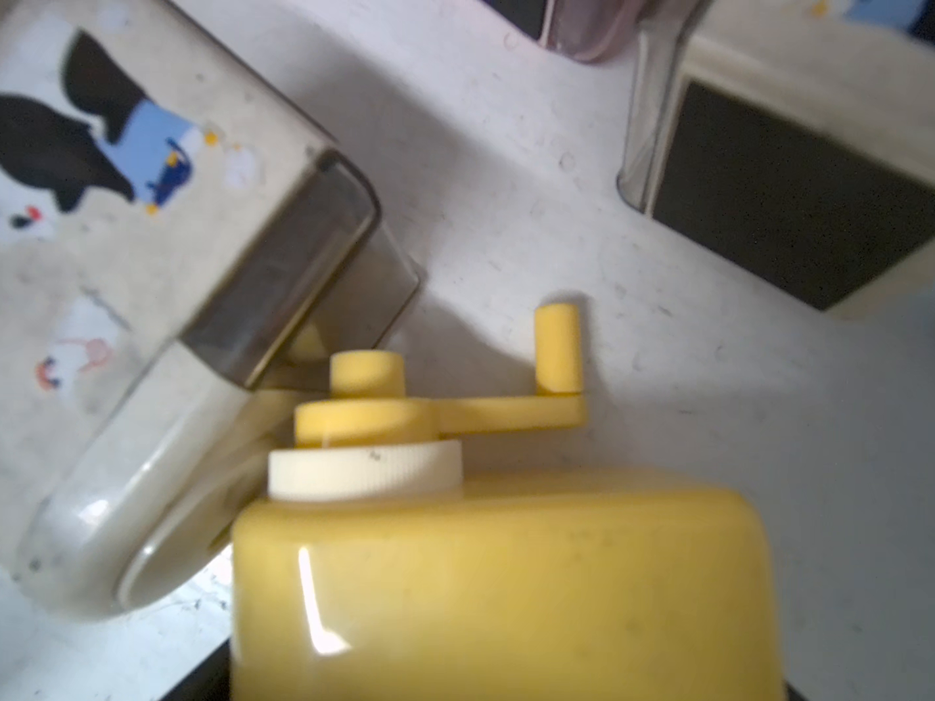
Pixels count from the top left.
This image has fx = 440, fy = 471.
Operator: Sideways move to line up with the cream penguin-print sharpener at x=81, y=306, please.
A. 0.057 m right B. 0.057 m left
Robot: B. 0.057 m left
